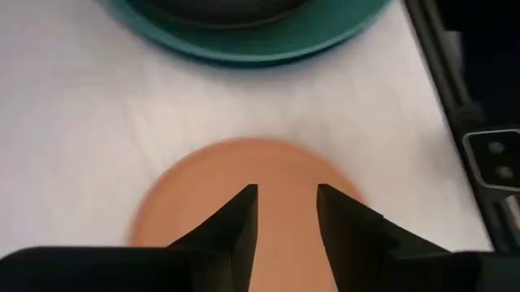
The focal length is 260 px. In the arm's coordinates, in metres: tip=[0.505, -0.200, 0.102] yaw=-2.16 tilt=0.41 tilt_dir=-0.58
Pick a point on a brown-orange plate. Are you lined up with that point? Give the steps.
Brown-orange plate: at (243, 175)
Going straight down, the gripper lands at: (276, 180)
Error right in the image ~ -0.026 m
Error up in the image ~ 0.004 m
Image right, in the arm's axes = (cos(yaw), sin(yaw)) = (cos(-2.16), sin(-2.16)) = (-0.556, -0.831)
Image up, in the arm's axes = (-sin(yaw), cos(yaw)) = (0.831, -0.556)
Move = error right * image right + error up * image up = -0.026 * (-0.556, -0.831) + 0.004 * (0.831, -0.556) = (0.018, 0.019) m
New position = tip + move = (0.505, -0.200) + (0.018, 0.019) = (0.523, -0.181) m
Distance to move = sqrt(0.018**2 + 0.019**2) = 0.026 m
Lined up (within 0.02 m)? 0.026 >= 0.02, so no
